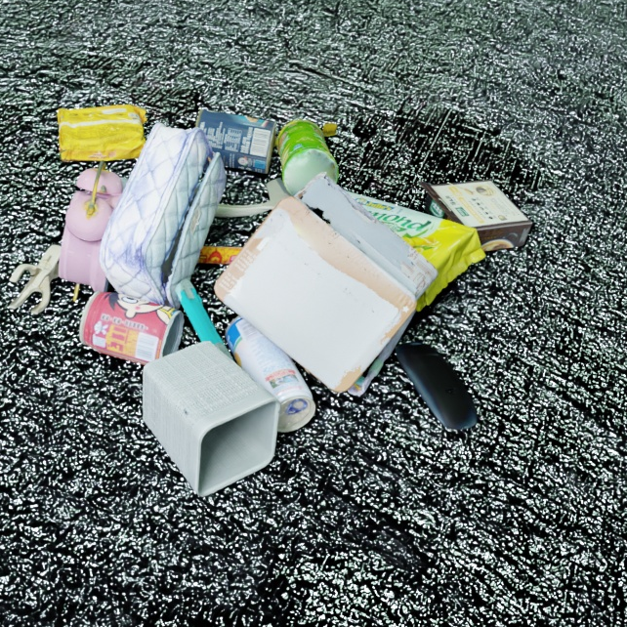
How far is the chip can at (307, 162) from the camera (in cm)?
121.5
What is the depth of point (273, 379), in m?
0.91
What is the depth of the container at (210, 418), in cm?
85.7
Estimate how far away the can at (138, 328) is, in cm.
94.8
